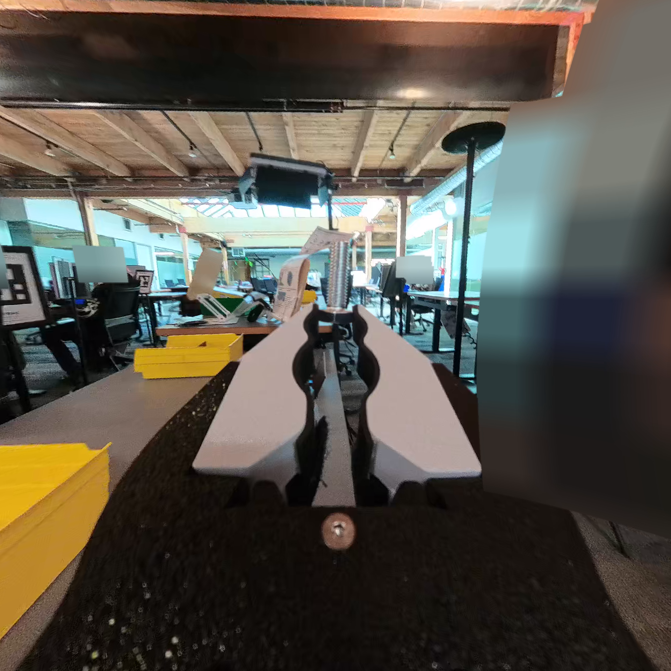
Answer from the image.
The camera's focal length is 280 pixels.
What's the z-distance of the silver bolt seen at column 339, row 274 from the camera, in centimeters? 13.1 cm.
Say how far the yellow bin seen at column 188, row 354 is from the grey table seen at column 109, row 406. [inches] 9.3 in.
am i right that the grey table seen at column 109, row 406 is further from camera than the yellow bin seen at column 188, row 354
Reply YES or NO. NO.
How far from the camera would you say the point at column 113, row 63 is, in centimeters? 211.3 cm.
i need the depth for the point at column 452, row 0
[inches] 68.8 in.
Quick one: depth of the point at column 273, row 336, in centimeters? 10.7 cm.
